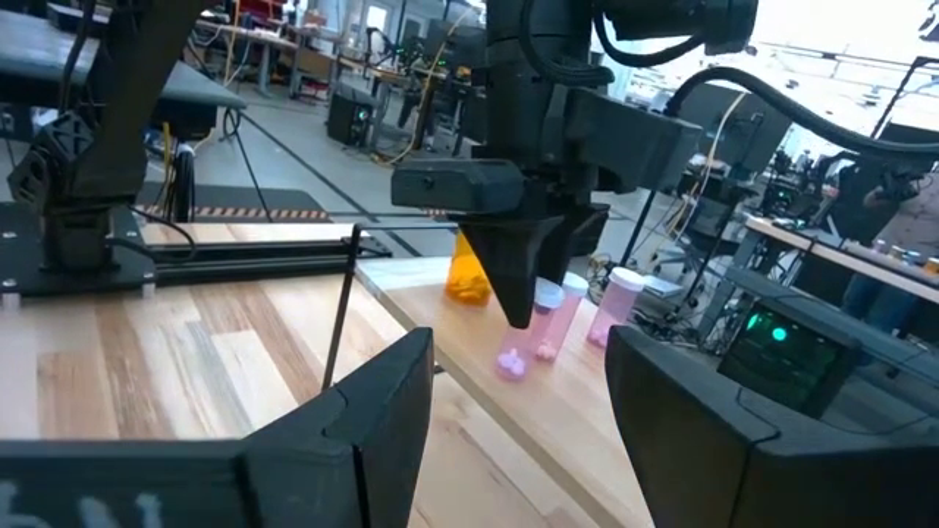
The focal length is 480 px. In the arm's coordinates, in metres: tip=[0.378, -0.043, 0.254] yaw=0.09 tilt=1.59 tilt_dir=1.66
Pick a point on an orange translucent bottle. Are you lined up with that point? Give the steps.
Orange translucent bottle: at (467, 283)
Going straight down, the gripper lands: below the image
Gap right in the image ~ 0.001 m
Gap up in the image ~ 0.256 m
Image right, in the arm's axes = (cos(yaw), sin(yaw)) = (cos(0.09), sin(0.09)) = (0.996, 0.090)
Image up, in the arm's axes = (-sin(yaw), cos(yaw)) = (-0.090, 0.996)
Move = gap right * image right + gap up * image up = 0.001 * (0.996, 0.090) + 0.256 * (-0.090, 0.996) = (-0.022, 0.255) m
Target = tip + move = (0.378, -0.043) + (-0.022, 0.255) = (0.356, 0.212) m
Length of the move = sqrt((-0.022)**2 + 0.255**2) = 0.256 m
Lined up (within 0.02 m)? 0.256 >= 0.02, so no
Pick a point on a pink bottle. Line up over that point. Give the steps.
Pink bottle: at (627, 283)
Going straight down, the gripper lands: below the image
Gap right in the image ~ 0.117 m
Gap up in the image ~ 0.234 m
Image right, in the arm's axes = (cos(yaw), sin(yaw)) = (cos(0.09), sin(0.09)) = (0.996, 0.090)
Image up, in the arm's axes = (-sin(yaw), cos(yaw)) = (-0.090, 0.996)
Move = gap right * image right + gap up * image up = 0.117 * (0.996, 0.090) + 0.234 * (-0.090, 0.996) = (0.095, 0.244) m
Target = tip + move = (0.378, -0.043) + (0.095, 0.244) = (0.473, 0.201) m
Length of the move = sqrt(0.095**2 + 0.244**2) = 0.262 m
Already lined up (within 0.02 m)? 0.262 >= 0.02, so no
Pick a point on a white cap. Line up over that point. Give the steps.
White cap: at (549, 292)
Going straight down, the gripper lands: below the image
Gap right in the image ~ 0.045 m
Gap up in the image ~ 0.169 m
Image right, in the arm's axes = (cos(yaw), sin(yaw)) = (cos(0.09), sin(0.09)) = (0.996, 0.090)
Image up, in the arm's axes = (-sin(yaw), cos(yaw)) = (-0.090, 0.996)
Move = gap right * image right + gap up * image up = 0.045 * (0.996, 0.090) + 0.169 * (-0.090, 0.996) = (0.030, 0.172) m
Target = tip + move = (0.378, -0.043) + (0.030, 0.172) = (0.408, 0.129) m
Length of the move = sqrt(0.030**2 + 0.172**2) = 0.175 m
Already lined up (within 0.02 m)? 0.175 >= 0.02, so no
